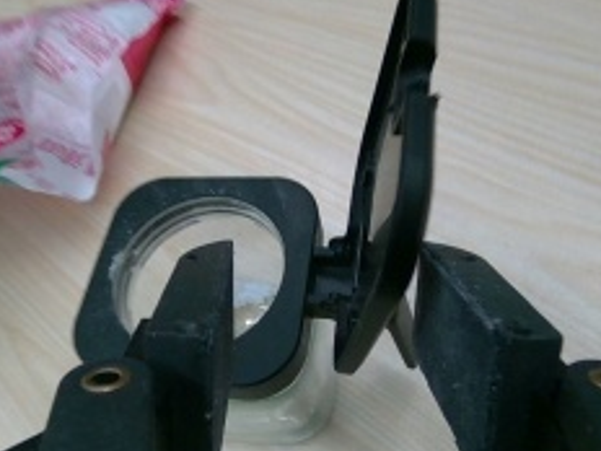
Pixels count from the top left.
Query: What's the depth to point (x=485, y=224)? Report lengths in cm. Number only.
Result: 26.4
Query: What's the 3D distance point (x=3, y=164) to point (x=115, y=159)? Report lengths in cm. Number only.
Result: 8.1
Query: Determine the distance from point (x=351, y=37) to point (x=578, y=66). Report lengths in cm. Number only.
Result: 12.8
